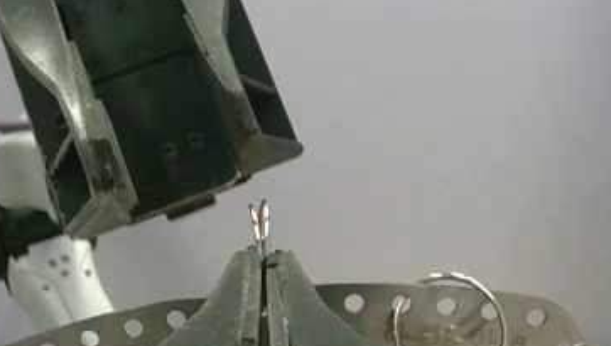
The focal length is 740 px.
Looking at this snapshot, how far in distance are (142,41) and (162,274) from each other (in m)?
0.56

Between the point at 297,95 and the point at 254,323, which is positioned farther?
the point at 297,95

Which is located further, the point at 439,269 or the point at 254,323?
the point at 439,269

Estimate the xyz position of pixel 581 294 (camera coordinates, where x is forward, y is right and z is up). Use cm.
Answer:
(80.5, 29.3, -12.8)

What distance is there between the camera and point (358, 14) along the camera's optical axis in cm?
74.4

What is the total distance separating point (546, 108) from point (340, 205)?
9.30 inches

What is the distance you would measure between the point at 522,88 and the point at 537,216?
0.14m

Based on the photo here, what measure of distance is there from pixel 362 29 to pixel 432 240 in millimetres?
234

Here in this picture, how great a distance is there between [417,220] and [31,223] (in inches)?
15.50

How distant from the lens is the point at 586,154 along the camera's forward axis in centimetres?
77.9

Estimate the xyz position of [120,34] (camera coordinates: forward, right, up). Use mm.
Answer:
(260, -67, 50)

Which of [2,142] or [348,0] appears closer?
[2,142]

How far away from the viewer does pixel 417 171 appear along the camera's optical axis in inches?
30.53

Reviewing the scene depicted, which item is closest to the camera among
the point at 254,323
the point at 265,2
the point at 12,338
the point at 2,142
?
the point at 254,323

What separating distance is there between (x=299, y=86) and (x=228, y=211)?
5.93 inches

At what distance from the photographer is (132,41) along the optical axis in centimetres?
26.0

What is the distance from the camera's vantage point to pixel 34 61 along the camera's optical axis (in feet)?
0.75

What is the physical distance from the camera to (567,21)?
75.3 cm

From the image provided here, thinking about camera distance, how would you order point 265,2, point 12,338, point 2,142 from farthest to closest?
1. point 12,338
2. point 265,2
3. point 2,142

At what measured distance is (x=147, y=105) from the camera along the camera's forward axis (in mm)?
259

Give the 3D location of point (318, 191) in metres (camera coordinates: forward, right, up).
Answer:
(0.775, 0.012, -0.018)

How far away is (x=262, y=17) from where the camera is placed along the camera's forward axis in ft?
2.43

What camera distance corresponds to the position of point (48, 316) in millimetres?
560
